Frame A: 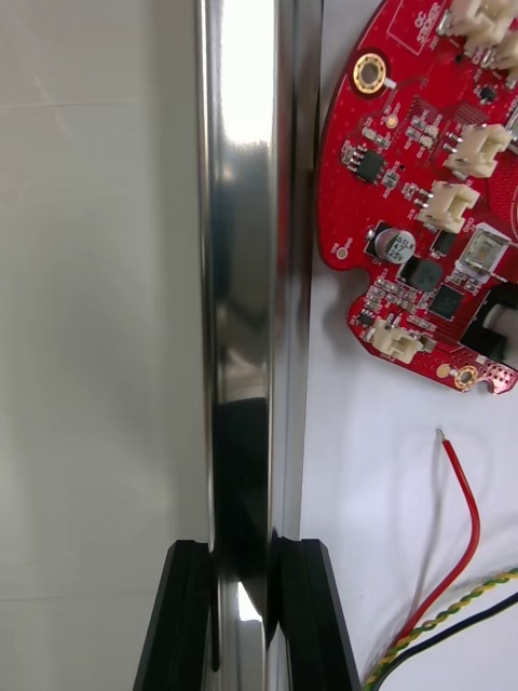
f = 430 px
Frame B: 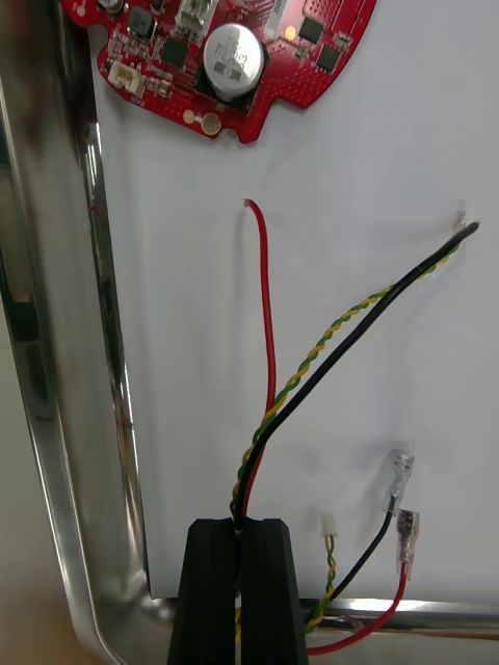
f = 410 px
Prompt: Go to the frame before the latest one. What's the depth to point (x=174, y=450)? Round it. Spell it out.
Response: Eleven centimetres

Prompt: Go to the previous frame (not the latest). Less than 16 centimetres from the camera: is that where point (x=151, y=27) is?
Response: Yes

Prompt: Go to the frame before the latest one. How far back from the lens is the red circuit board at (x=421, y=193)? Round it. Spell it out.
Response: Nine centimetres

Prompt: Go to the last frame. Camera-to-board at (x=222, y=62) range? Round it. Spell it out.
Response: Eleven centimetres

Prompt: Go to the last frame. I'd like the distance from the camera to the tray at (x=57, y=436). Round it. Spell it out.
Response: Thirteen centimetres

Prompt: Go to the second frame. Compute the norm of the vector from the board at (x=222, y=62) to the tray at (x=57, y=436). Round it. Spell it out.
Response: Twelve centimetres

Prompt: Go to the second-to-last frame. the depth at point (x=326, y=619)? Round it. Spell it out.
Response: Eight centimetres

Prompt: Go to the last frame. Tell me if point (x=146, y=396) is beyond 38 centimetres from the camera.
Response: No

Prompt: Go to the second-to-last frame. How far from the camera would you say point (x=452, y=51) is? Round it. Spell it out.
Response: Eight centimetres

